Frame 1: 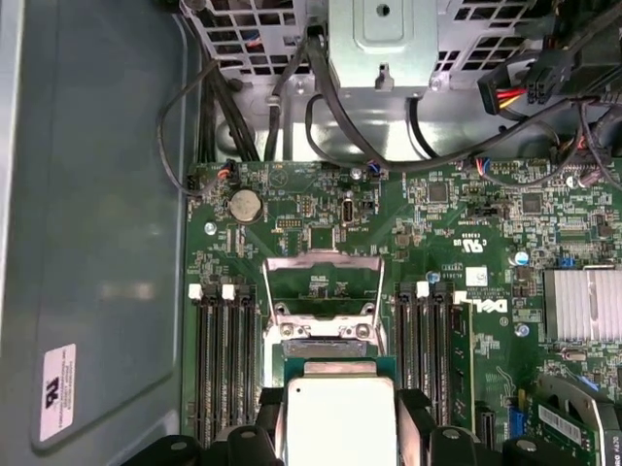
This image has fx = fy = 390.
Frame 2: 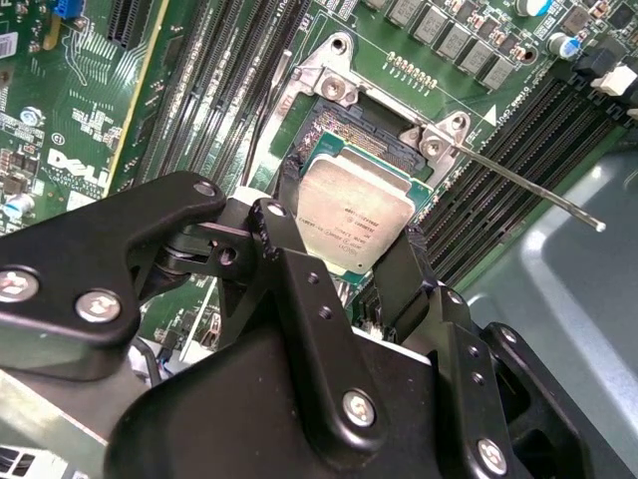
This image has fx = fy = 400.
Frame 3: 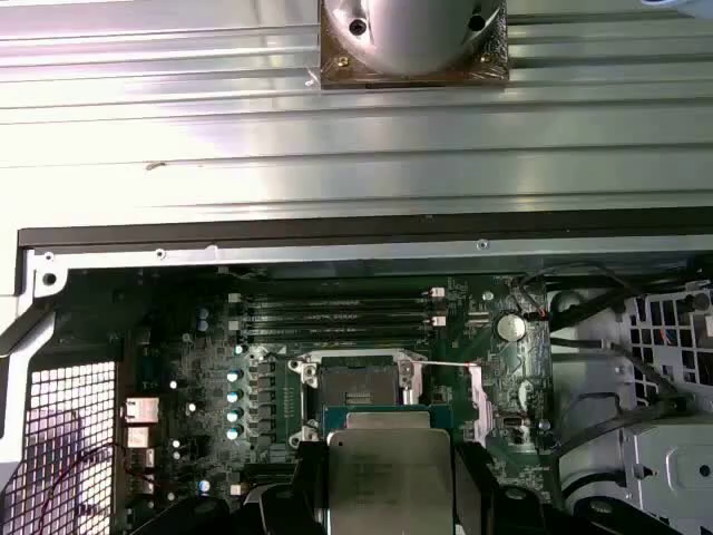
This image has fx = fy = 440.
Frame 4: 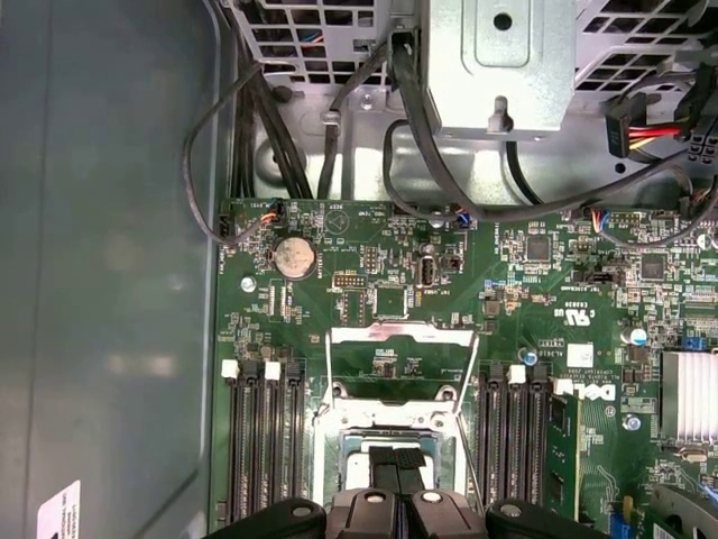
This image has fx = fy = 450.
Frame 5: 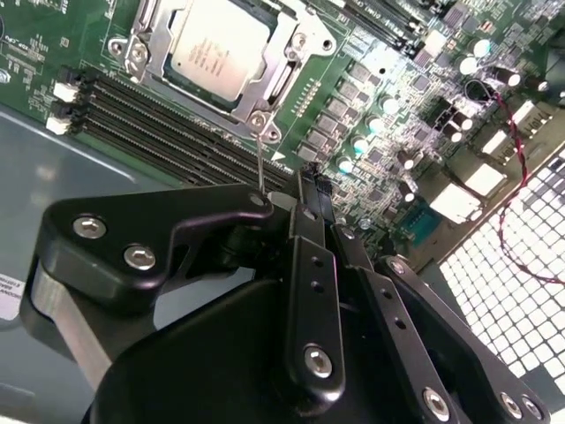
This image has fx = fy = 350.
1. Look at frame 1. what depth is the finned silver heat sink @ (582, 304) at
0.224 m
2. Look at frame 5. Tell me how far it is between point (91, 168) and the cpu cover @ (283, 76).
0.123 m
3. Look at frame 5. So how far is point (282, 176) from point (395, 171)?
0.069 m
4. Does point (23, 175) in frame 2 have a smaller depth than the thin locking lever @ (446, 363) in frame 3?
Yes
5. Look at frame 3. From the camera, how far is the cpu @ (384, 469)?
0.149 m
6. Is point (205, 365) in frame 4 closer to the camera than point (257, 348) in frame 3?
Yes
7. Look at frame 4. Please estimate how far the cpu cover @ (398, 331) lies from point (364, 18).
0.140 m
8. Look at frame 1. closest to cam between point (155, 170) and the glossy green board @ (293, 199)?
Point (155, 170)
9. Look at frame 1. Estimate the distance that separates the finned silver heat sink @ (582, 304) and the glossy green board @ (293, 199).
0.185 m
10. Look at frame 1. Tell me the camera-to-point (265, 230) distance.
0.248 m
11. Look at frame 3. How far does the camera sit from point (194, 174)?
0.375 m
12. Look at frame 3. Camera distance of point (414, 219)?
0.188 m
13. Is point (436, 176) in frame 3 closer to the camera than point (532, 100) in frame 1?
No
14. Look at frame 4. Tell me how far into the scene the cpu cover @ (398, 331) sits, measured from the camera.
0.223 m
